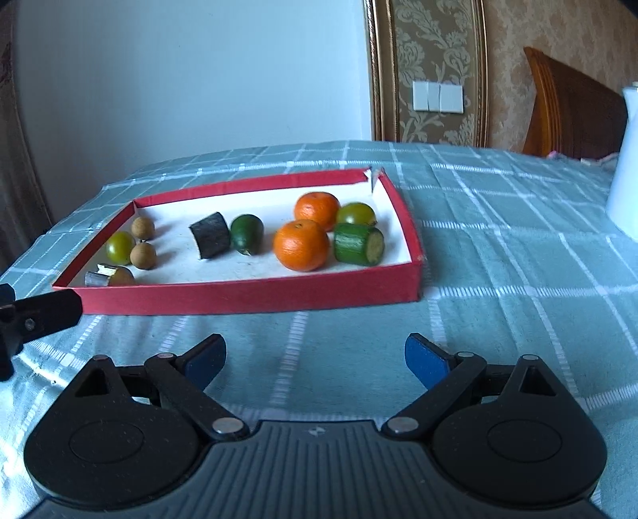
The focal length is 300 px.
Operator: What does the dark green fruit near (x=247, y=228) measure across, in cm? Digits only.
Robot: 2.8
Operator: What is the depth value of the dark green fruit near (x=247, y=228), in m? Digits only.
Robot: 0.249
